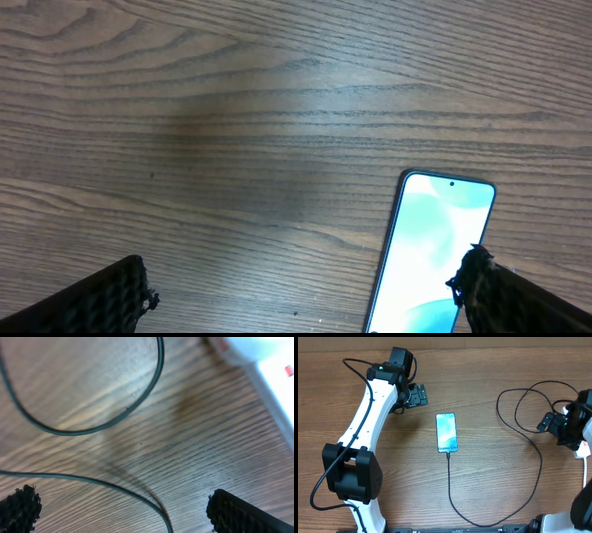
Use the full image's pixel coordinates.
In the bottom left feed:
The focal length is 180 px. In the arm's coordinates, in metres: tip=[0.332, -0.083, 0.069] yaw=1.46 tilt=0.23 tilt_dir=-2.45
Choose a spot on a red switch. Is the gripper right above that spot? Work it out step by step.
Red switch: pixel (288, 370)
Going straight down, the gripper lands at: (141, 449)
Error right in the image ≈ 0.093 m
Error up in the image ≈ 0.069 m
Image right, in the arm's axes = (cos(yaw), sin(yaw)) = (cos(1.46), sin(1.46)) = (0.111, 0.994)
Image up, in the arm's axes = (-sin(yaw), cos(yaw)) = (-0.994, 0.111)
Move = error right * image right + error up * image up = 0.093 * (0.111, 0.994) + 0.069 * (-0.994, 0.111) = (-0.058, 0.100) m
Goal = tip + move = (0.332, -0.083) + (-0.058, 0.100) = (0.274, 0.017) m
Distance to move = sqrt((-0.058)^2 + 0.100^2) = 0.116 m
Lined up (within 0.02 m)? 0.116 >= 0.02, so no
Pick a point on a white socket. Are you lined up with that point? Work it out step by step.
White socket: pixel (276, 386)
Going straight down, the gripper lands at: (141, 449)
Error right in the image ≈ 0.089 m
Error up in the image ≈ 0.059 m
Image right, in the arm's axes = (cos(yaw), sin(yaw)) = (cos(1.46), sin(1.46)) = (0.111, 0.994)
Image up, in the arm's axes = (-sin(yaw), cos(yaw)) = (-0.994, 0.111)
Move = error right * image right + error up * image up = 0.089 * (0.111, 0.994) + 0.059 * (-0.994, 0.111) = (-0.049, 0.095) m
Goal = tip + move = (0.332, -0.083) + (-0.049, 0.095) = (0.283, 0.012) m
Distance to move = sqrt((-0.049)^2 + 0.095^2) = 0.107 m
Lined up (within 0.02 m)? 0.107 >= 0.02, so no
